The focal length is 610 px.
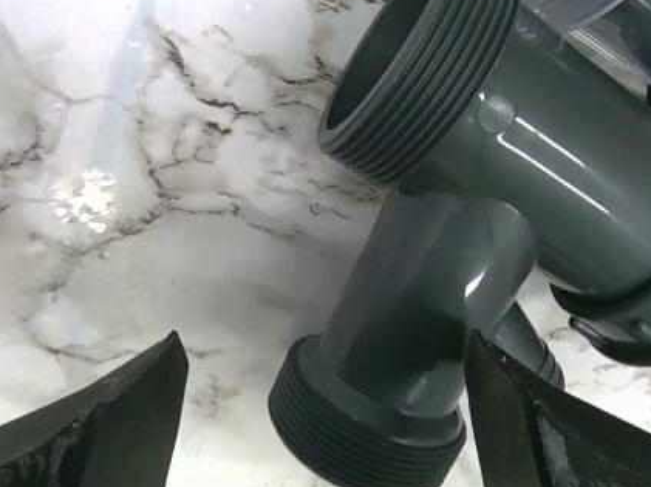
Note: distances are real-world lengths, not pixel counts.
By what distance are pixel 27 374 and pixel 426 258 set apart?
0.132 meters

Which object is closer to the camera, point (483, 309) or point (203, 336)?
point (483, 309)

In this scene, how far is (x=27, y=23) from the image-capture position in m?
0.157

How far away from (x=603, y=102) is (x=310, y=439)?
10.3cm

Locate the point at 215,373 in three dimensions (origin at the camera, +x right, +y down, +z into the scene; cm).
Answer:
(-3.6, 4.3, 20.0)

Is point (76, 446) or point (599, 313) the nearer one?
point (76, 446)

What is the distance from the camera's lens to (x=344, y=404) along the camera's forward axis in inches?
5.80

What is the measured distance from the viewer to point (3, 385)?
0.189 meters

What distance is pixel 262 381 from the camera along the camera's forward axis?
0.666ft

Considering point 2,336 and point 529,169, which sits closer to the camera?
point 529,169

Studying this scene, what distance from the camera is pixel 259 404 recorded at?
206mm

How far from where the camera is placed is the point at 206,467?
0.212 metres

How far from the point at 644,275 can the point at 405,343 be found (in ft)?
0.187

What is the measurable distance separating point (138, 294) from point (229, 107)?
6.3 centimetres

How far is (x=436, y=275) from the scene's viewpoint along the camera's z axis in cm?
13.5

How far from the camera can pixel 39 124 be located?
0.543 ft

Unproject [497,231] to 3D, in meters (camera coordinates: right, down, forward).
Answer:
(0.038, -0.003, 0.133)
